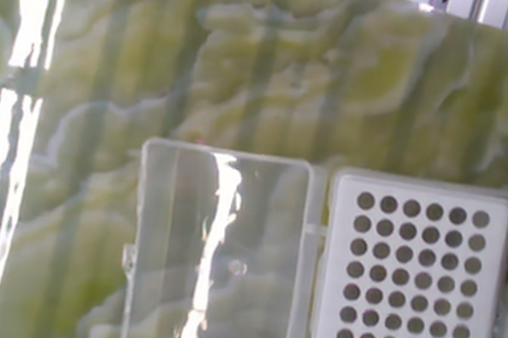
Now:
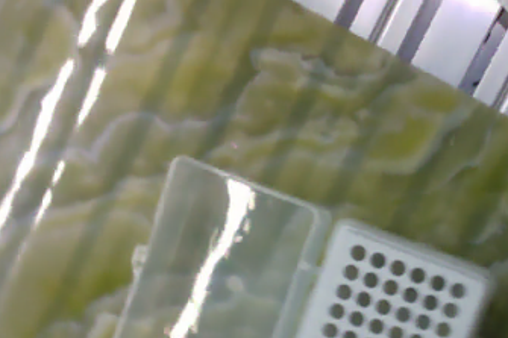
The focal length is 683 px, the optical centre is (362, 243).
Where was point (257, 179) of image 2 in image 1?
[234, 148]
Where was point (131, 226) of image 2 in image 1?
[106, 226]
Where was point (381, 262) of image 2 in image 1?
[393, 206]
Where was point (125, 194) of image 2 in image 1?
[92, 194]
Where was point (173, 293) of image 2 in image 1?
[170, 289]
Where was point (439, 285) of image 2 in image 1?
[459, 218]
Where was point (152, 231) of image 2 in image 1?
[137, 226]
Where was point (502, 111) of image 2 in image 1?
[480, 21]
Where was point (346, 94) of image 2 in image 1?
[309, 37]
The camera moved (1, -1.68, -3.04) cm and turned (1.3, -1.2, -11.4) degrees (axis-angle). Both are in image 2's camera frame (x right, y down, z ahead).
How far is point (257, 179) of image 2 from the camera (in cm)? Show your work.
Same point in image 1: (234, 148)
Lens distortion: small
Without the rotation = (234, 148) rotated by (-1.3, 1.2, 11.4) degrees = (269, 142)
Shift in y = 142 - 179 = -37 px
Pixels from centre = 142 - 243 = -101 px
Depth = (focal length · move down - pixels from centre · move ahead) / shift = (683 · (-1.68) - (-101) · (-3.04)) / (-37) = (-1147.44 - 307.04) / (-37) = -1454.48 / (-37) = 39.3 cm
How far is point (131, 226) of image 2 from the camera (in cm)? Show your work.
Same point in image 1: (106, 226)
Lens distortion: small
Without the rotation = (106, 226) rotated by (-1.3, 1.2, 11.4) degrees = (129, 193)
Shift in y = 193 - 226 = -33 px
Pixels from centre = 193 - 243 = -50 px
Depth = (focal length · move down - pixels from centre · move ahead) / shift = (683 · (-1.68) - (-50) · (-3.04)) / (-33) = (-1147.44 - 152) / (-33) = -1299.44 / (-33) = 39.4 cm
